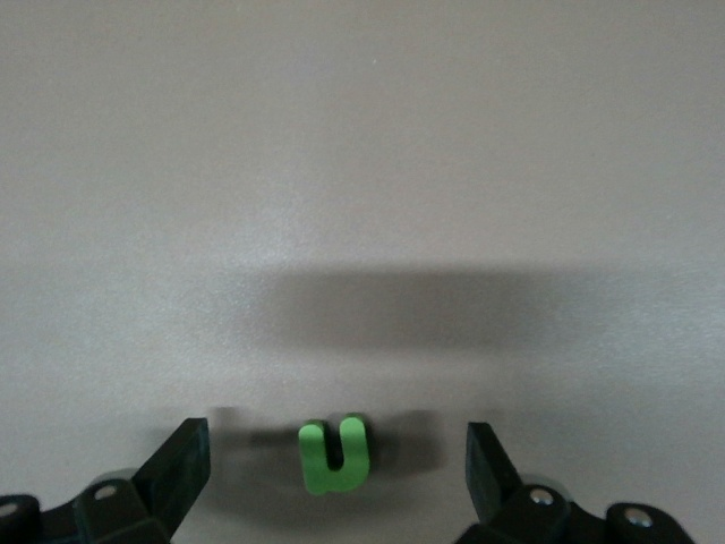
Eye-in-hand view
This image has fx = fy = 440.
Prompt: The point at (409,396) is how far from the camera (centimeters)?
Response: About 16.7 cm

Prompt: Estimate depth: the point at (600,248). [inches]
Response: About 6.8 in

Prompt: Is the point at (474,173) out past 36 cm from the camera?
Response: Nope

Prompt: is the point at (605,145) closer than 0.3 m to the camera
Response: Yep

